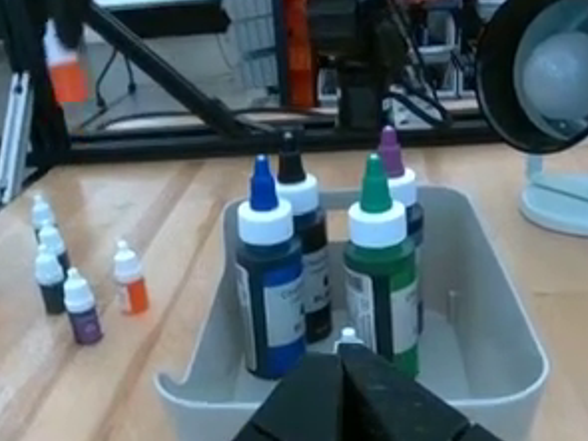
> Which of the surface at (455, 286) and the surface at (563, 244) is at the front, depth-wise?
The surface at (455, 286)
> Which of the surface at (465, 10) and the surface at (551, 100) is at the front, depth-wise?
The surface at (551, 100)
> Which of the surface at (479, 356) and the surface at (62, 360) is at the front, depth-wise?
The surface at (479, 356)
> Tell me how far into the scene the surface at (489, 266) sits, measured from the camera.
30.9cm
